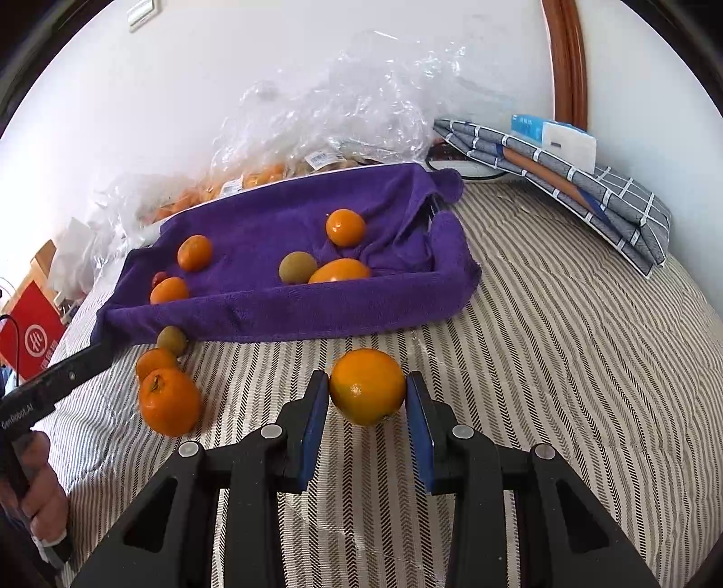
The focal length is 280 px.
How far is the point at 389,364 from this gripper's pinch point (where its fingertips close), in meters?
0.023

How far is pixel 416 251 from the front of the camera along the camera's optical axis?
204 mm

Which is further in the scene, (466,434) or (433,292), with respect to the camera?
(433,292)

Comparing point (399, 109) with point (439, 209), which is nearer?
point (439, 209)

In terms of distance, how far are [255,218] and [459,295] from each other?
0.892 feet

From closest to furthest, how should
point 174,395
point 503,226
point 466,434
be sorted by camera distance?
point 466,434, point 174,395, point 503,226

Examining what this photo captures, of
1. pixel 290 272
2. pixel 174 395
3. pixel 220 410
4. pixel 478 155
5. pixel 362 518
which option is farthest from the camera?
pixel 478 155

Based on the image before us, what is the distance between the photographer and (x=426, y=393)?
0.315 feet

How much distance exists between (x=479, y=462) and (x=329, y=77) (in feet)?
1.635

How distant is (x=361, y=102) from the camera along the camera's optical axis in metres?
0.329

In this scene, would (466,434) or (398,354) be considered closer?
(466,434)

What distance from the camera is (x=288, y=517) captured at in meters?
0.099

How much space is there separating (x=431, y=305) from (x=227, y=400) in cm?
13.6

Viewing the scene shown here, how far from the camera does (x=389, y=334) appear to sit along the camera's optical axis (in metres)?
0.170

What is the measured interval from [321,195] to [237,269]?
13.4cm

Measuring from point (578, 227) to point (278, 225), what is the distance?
32.8 cm

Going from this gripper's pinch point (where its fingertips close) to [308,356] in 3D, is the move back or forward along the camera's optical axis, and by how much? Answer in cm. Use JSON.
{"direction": "forward", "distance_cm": 3.9}

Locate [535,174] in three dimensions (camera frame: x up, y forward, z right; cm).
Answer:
(14.2, 23.0, 17.9)

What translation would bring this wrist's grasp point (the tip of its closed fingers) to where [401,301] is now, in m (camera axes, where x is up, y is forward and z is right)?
(0.040, 0.023, 0.018)

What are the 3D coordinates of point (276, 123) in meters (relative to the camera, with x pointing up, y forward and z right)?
(0.309, 0.374, -0.151)

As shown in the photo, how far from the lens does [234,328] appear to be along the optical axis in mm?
172

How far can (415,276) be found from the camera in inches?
5.76

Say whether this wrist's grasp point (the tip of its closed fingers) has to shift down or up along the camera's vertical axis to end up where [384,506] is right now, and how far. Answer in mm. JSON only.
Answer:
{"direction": "down", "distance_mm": 51}

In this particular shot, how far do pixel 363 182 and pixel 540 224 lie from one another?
19.8cm

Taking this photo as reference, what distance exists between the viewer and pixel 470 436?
72mm

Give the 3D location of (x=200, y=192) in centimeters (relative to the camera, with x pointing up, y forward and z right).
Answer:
(21.7, 42.1, -31.1)

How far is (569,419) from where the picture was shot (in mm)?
108
